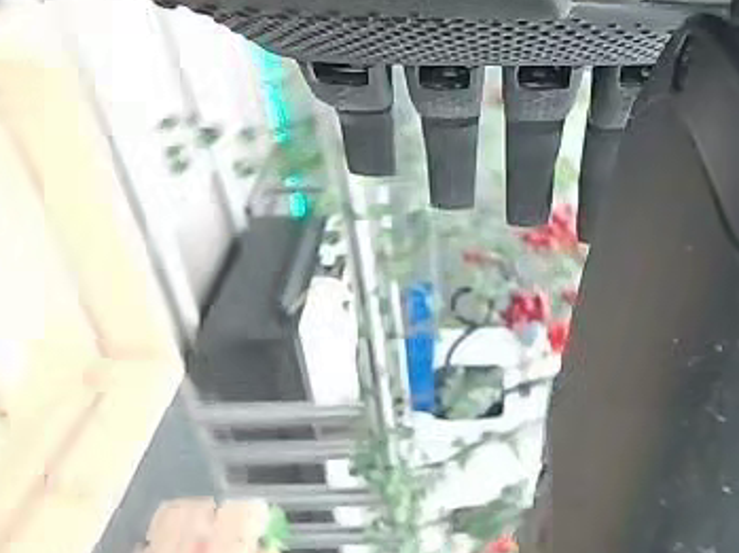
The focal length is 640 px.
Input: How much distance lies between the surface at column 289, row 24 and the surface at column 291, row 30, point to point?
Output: 4 millimeters.
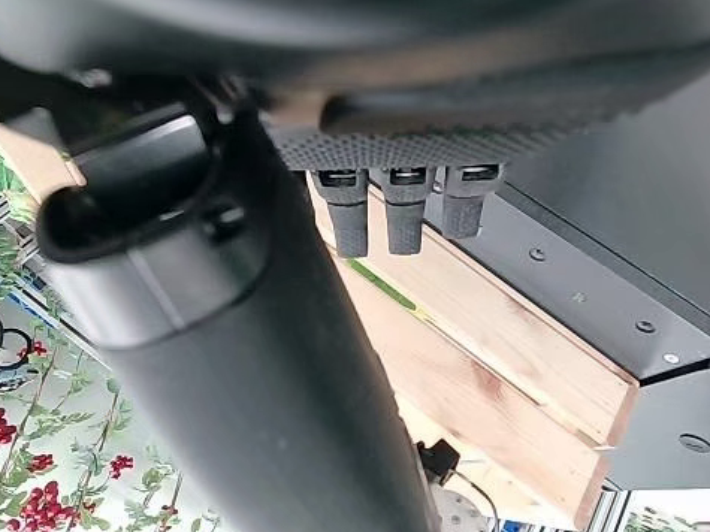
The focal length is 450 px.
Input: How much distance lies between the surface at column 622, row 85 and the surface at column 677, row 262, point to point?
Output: 396 millimeters.
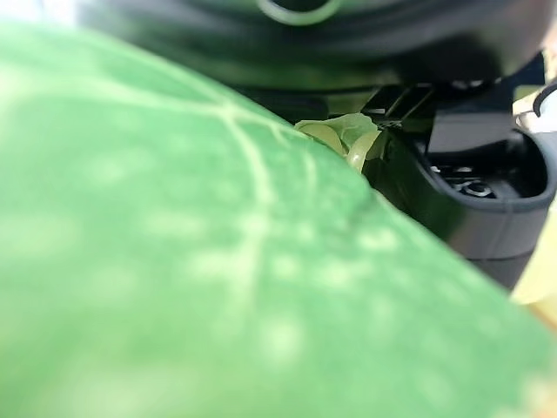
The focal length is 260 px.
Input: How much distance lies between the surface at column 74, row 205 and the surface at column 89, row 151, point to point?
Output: 20 millimeters.
